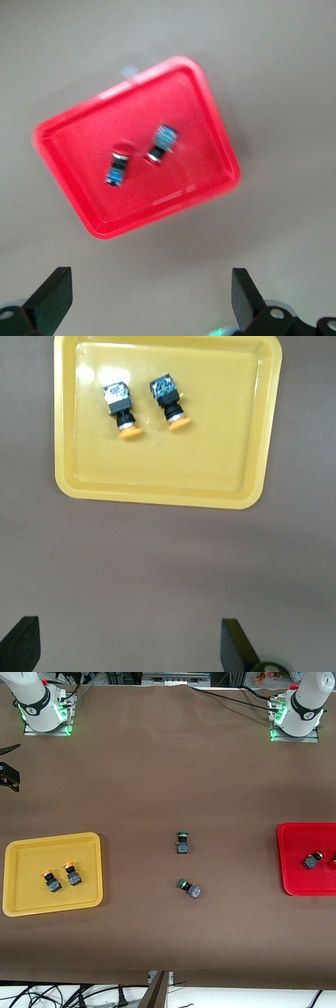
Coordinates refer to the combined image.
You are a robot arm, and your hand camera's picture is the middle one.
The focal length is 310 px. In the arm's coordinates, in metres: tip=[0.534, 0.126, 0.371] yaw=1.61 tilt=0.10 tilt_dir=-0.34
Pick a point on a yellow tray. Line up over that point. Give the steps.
Yellow tray: pixel (223, 456)
Where the gripper would land: (152, 503)
Offset right in the image ~ 0.116 m
Offset up in the image ~ 0.076 m
Image right, in the arm's axes = (cos(yaw), sin(yaw)) = (cos(1.61), sin(1.61)) = (-0.039, 0.999)
Image up, in the arm's axes = (-sin(yaw), cos(yaw)) = (-0.999, -0.039)
Move = offset right * image right + offset up * image up = 0.116 * (-0.039, 0.999) + 0.076 * (-0.999, -0.039) = (-0.080, 0.113) m
Target = tip + move = (0.534, 0.126) + (-0.080, 0.113) = (0.454, 0.239) m
Length of the move = sqrt((-0.080)**2 + 0.113**2) = 0.138 m
Lined up already (within 0.02 m)? 0.138 >= 0.02, so no
